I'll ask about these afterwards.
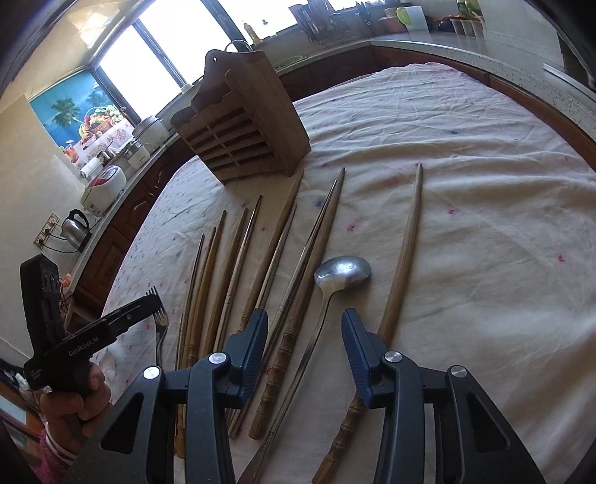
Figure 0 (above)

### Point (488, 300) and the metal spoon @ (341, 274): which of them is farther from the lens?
metal spoon @ (341, 274)

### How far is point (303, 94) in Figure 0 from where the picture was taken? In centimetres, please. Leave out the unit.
102.5

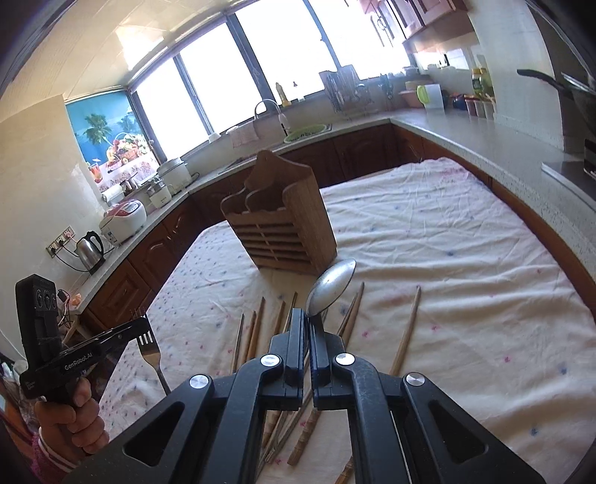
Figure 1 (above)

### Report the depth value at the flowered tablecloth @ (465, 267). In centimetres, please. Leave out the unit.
23.3

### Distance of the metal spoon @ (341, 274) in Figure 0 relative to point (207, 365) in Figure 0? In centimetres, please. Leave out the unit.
9.2

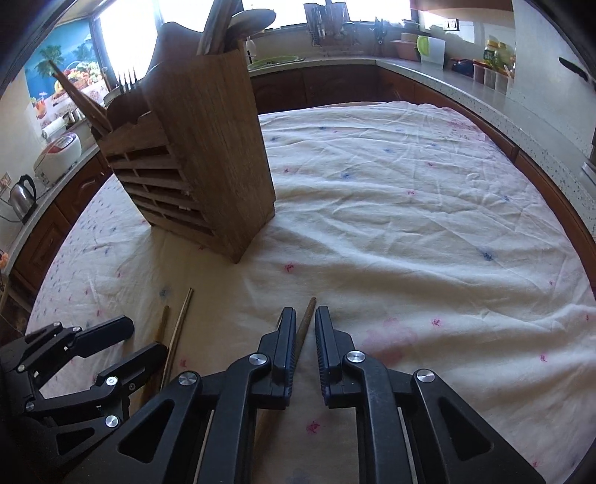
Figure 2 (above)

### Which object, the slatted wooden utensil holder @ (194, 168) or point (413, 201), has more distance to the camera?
point (413, 201)

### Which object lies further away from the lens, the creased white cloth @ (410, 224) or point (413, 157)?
point (413, 157)

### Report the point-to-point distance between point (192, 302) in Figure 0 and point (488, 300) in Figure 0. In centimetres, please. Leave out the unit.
22.8

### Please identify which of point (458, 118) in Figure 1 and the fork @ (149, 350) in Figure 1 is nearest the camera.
fork @ (149, 350) in Figure 1

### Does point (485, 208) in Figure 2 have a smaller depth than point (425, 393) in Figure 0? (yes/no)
no

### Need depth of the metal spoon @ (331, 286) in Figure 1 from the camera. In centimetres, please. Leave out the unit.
11.0

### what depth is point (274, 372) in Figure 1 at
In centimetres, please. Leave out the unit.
7.3

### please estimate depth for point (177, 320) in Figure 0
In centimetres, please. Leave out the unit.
19.3

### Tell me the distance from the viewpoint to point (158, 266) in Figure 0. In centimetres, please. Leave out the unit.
27.7

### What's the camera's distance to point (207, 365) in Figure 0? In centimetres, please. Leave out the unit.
7.2

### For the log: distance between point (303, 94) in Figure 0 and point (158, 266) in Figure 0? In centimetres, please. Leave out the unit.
118.0

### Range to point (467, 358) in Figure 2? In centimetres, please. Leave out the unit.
9.3

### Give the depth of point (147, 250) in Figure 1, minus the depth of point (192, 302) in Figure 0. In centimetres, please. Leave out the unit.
88.7

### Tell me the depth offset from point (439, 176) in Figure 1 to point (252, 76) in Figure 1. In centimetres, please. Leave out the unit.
107.1

